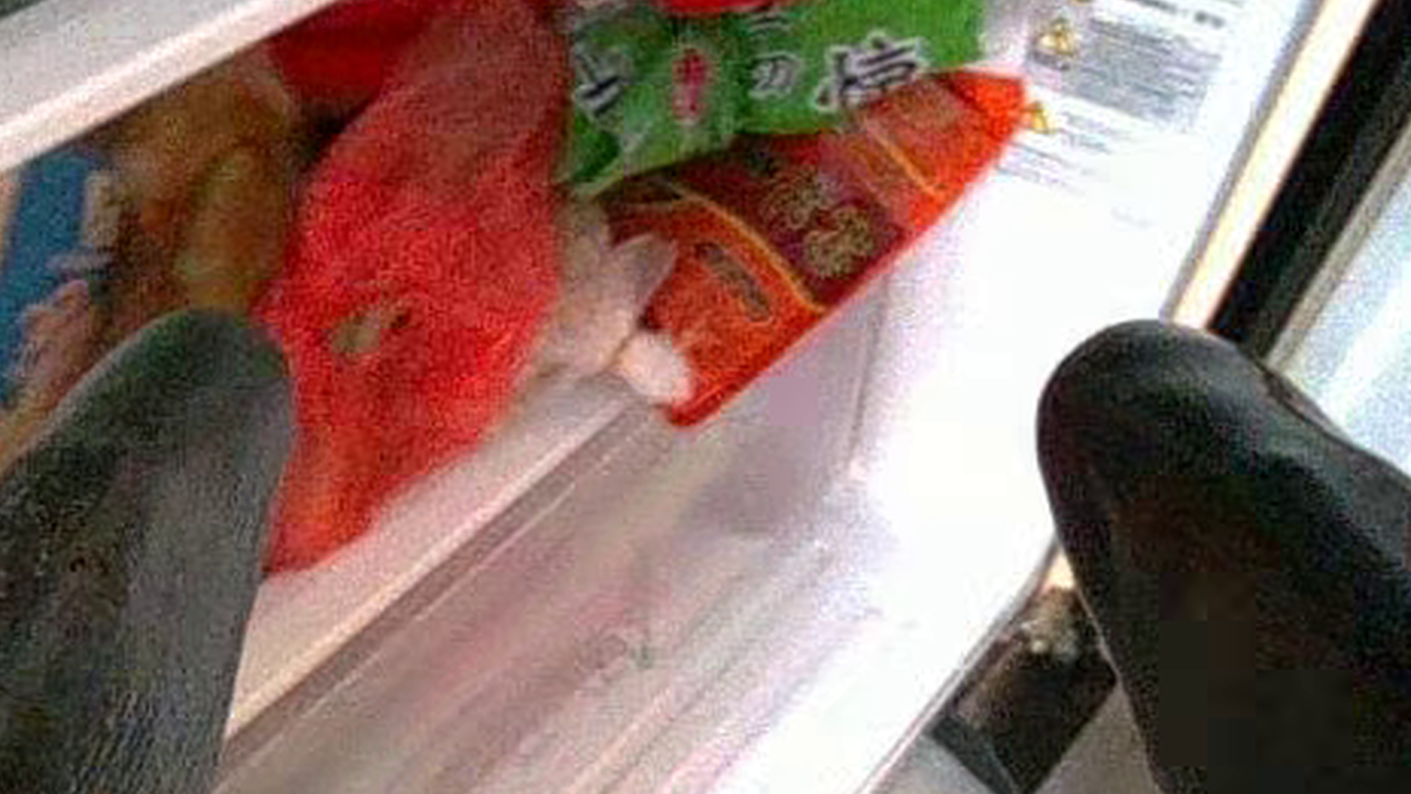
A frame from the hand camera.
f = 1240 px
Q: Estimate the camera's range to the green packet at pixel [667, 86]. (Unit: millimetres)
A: 441 mm
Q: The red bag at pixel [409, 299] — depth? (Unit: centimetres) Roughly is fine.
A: 39 cm
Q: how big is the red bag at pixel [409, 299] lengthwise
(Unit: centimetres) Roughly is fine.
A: 19 cm
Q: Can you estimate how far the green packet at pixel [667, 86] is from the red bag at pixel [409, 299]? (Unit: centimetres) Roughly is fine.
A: 13 cm
